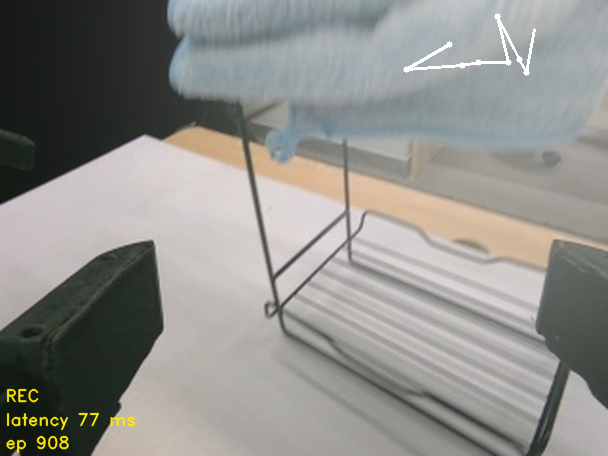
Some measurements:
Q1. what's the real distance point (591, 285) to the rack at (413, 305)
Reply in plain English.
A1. Looks like 29.9 cm.

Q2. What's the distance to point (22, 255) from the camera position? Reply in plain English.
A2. I'd say 47.7 cm.

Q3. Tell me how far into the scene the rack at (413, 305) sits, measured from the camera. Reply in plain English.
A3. It's roughly 36.7 cm from the lens.

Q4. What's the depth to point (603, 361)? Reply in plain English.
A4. Estimated at 7.5 cm.

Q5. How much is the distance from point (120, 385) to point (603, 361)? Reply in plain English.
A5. Around 8.9 cm, point to point.

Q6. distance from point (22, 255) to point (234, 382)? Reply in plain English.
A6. Best guess: 32.4 cm.

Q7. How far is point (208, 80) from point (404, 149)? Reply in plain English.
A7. That's roughly 153.5 cm.

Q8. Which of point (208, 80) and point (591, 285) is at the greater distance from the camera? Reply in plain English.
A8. Point (208, 80) is the more distant one.

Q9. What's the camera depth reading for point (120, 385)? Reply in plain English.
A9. Approximately 7.6 cm.

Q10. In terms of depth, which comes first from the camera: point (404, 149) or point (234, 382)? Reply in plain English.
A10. It looks like point (234, 382) is nearer.

